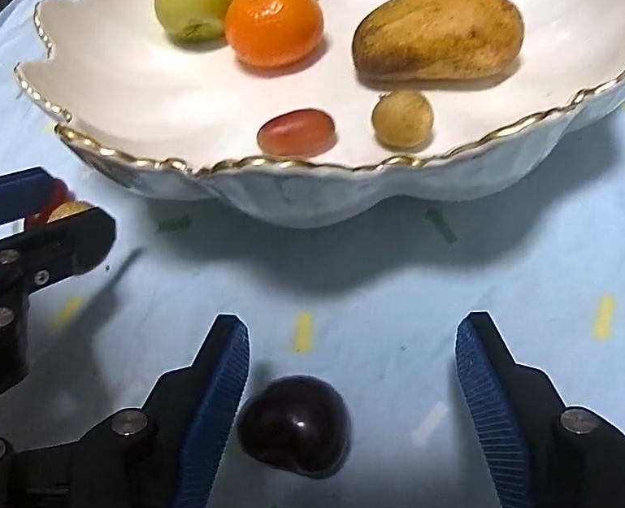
The distance from the camera to the spot at (501, 321) comes out to fifteen centimetres.
The spot at (501, 321) lies at a distance from the spot at (36, 288) of about fourteen centimetres.
Of the spot at (261, 75) and the spot at (100, 415), the more distant from the viewpoint is the spot at (261, 75).
Along the camera's viewing axis, the spot at (36, 288) is fourteen centimetres out.
